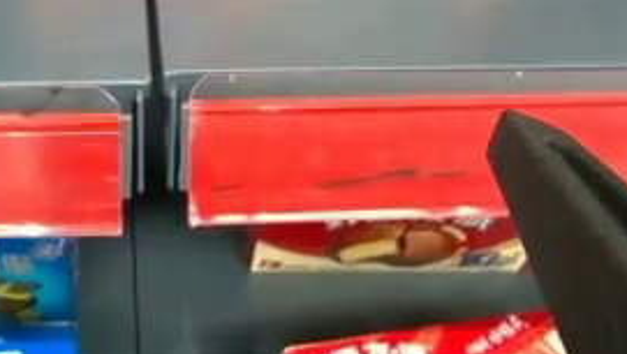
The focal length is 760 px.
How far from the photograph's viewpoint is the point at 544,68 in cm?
25.7

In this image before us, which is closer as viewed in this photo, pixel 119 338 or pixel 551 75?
pixel 551 75

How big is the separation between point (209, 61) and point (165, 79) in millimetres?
15

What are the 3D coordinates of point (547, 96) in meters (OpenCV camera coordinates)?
(0.071, -0.026, 0.258)

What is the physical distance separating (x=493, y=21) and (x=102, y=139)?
0.136 metres

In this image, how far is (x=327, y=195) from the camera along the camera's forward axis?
249 mm

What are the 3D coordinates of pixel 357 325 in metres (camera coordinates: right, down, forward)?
(0.032, 0.122, 0.647)

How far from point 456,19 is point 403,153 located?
5.1 centimetres

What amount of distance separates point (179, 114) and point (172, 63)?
0.053 feet

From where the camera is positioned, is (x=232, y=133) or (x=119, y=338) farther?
(x=119, y=338)

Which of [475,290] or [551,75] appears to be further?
[475,290]

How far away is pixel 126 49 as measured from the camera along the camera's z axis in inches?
9.17

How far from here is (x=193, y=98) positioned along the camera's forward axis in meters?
0.226

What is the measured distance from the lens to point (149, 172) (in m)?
0.248

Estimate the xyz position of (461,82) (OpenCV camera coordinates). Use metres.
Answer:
(0.044, -0.030, 0.249)

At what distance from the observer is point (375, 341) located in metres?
0.529

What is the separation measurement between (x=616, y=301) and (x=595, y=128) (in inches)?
6.83

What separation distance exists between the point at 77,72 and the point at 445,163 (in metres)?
0.120

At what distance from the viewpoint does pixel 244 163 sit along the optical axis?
0.238m

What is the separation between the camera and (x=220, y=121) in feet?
0.757

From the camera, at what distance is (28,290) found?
1.758 feet
